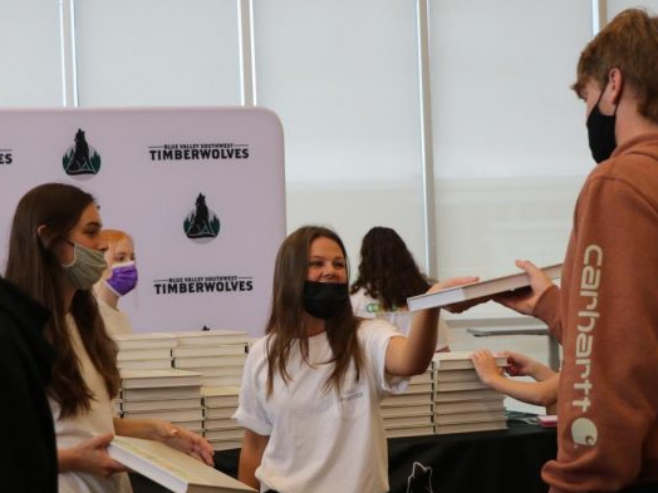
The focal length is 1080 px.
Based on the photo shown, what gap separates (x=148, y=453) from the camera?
2225mm

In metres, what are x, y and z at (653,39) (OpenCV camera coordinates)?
(0.53, -0.34, 1.79)

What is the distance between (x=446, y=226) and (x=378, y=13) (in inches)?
65.2

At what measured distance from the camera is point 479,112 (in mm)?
8153

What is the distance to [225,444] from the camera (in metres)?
3.43

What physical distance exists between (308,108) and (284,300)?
16.9ft

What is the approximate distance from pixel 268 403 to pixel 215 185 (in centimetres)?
271

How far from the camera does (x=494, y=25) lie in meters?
8.16

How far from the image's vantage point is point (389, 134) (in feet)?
26.4

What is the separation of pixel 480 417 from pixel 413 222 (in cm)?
445

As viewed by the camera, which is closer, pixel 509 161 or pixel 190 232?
pixel 190 232

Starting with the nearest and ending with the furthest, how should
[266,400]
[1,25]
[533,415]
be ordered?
[266,400], [533,415], [1,25]

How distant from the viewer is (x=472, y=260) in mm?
8108

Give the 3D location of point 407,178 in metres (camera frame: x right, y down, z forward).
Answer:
(0.58, -0.50, 8.08)

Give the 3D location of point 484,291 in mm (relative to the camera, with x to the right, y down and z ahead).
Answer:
(280, 82, 1977)

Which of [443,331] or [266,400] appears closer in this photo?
[266,400]

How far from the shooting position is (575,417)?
1599 mm

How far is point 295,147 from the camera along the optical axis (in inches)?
313

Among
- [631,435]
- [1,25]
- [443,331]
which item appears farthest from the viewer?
[1,25]

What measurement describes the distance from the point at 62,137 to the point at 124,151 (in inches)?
12.4

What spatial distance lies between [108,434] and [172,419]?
1.04 metres

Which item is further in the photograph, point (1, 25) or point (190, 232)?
point (1, 25)

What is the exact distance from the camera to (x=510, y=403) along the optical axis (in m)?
6.97
